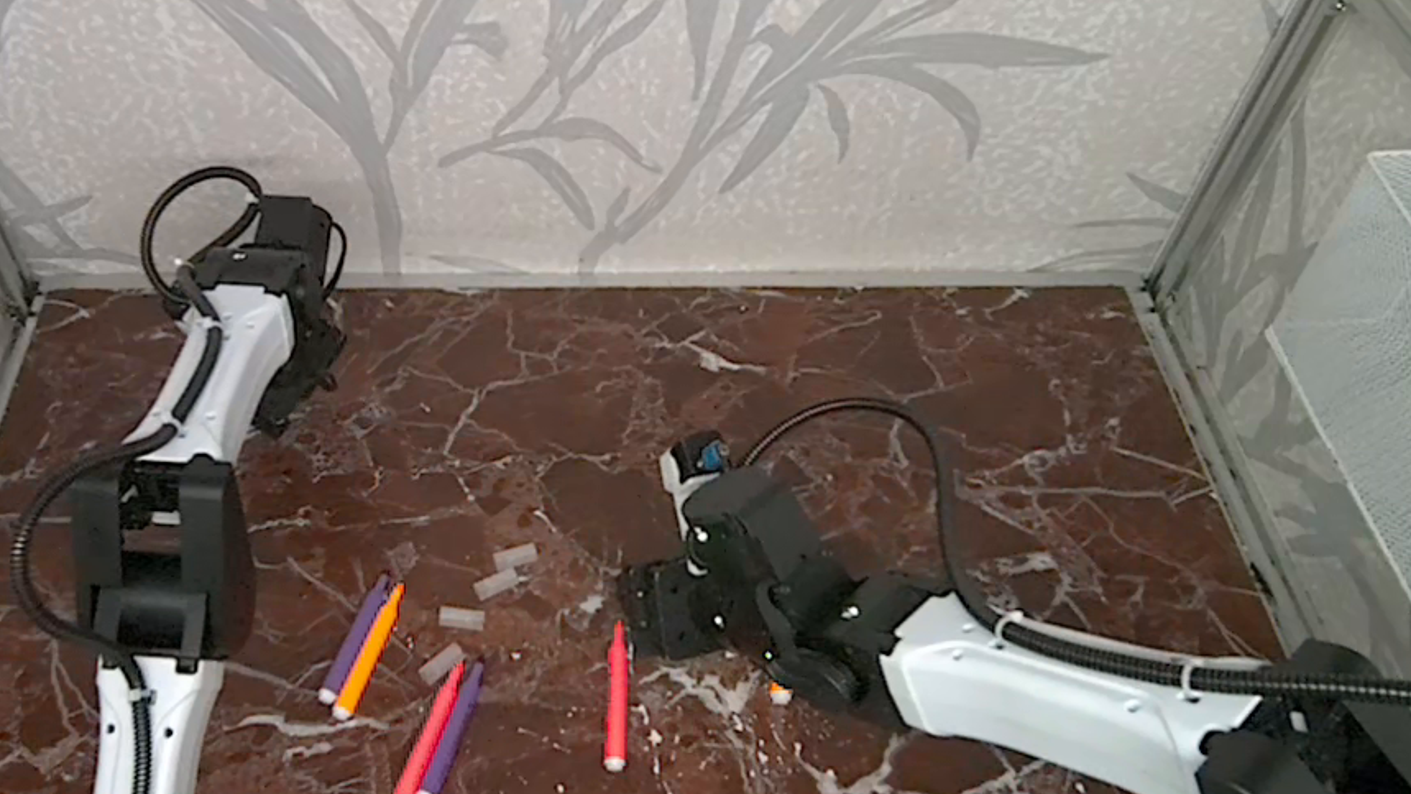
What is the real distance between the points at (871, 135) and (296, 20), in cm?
54.3
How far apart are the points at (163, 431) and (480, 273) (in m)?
0.578
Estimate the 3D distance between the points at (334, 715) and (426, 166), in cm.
52.9
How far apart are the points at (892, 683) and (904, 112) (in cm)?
66.8
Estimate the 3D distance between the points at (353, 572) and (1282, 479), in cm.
84.6
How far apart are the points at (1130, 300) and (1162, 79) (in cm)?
23.5
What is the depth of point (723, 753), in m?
0.922
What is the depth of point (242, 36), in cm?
106.2
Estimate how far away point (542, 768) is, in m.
0.913
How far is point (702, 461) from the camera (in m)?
0.812
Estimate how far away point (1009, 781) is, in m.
0.908
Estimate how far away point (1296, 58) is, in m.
1.044
